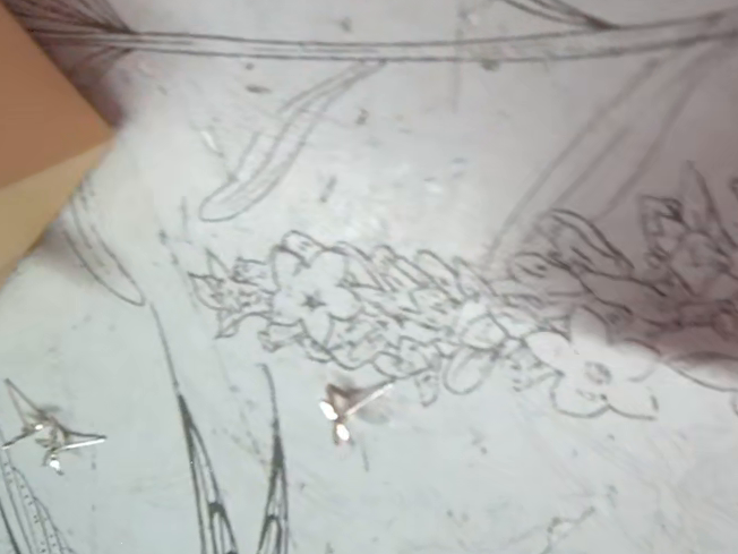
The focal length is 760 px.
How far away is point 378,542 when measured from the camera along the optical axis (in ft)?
0.536

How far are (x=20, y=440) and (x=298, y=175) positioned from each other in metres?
0.104

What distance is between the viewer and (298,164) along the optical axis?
132 mm

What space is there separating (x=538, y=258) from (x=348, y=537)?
0.075 meters

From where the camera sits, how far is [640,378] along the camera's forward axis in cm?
12.3

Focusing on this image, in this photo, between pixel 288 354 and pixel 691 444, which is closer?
pixel 691 444

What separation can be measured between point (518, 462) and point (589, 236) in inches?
1.75

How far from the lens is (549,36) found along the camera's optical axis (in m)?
0.106

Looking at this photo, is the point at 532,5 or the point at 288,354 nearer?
the point at 532,5

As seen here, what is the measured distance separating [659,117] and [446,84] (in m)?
0.032

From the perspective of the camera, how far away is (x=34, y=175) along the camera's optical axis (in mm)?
128

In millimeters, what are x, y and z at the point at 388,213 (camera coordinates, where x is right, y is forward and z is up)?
(4, 129, 11)

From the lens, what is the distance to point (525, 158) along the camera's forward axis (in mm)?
115

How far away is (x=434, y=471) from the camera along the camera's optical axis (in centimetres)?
14.9

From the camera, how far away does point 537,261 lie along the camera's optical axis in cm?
12.2

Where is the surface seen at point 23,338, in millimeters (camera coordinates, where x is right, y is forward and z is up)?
(-74, 180, -11)

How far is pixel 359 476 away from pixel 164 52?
8.3 cm

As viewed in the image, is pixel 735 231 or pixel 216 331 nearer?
pixel 735 231

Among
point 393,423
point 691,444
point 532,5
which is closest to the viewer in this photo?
point 532,5

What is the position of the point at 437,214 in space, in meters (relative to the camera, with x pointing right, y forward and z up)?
(0.012, 0.126, 0.010)

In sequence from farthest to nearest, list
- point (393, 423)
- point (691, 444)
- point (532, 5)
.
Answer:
point (393, 423), point (691, 444), point (532, 5)

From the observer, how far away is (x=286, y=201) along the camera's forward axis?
0.137 metres

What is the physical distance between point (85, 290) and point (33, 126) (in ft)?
0.143
